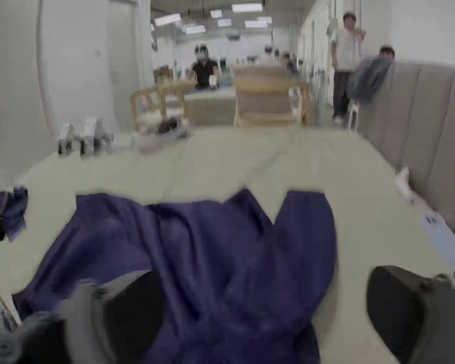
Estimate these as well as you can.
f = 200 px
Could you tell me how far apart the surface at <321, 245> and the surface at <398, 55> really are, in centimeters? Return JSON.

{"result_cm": 322.8}

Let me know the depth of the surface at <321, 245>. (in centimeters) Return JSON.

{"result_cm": 33.2}

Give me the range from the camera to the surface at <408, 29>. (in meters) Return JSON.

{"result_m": 1.377}

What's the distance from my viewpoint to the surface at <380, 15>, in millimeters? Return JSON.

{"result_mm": 1925}

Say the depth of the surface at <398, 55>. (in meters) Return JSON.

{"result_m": 1.786}

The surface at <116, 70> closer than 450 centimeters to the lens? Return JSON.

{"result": true}

